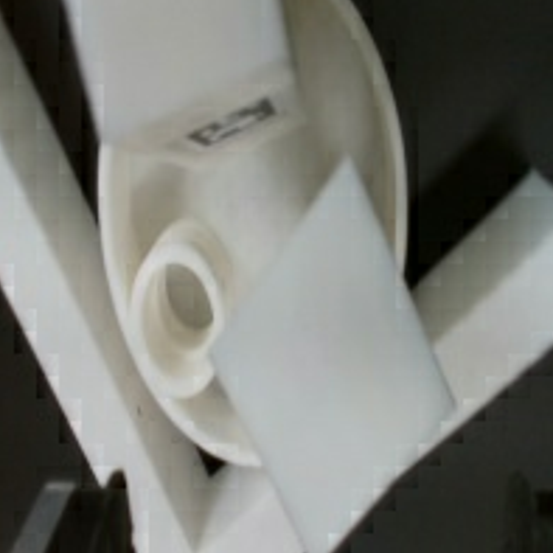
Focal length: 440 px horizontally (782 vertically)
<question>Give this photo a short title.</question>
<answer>White parts on a dark surface</answer>
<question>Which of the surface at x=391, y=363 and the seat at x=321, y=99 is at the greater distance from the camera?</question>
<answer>seat at x=321, y=99</answer>
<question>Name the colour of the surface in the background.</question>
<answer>Dark grey, nearly black</answer>
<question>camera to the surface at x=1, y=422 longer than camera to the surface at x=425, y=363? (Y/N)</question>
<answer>Y</answer>
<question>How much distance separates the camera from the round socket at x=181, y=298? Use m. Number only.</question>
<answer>0.180</answer>
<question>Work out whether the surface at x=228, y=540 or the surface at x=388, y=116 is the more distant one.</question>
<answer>surface at x=228, y=540</answer>
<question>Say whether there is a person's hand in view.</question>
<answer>No</answer>
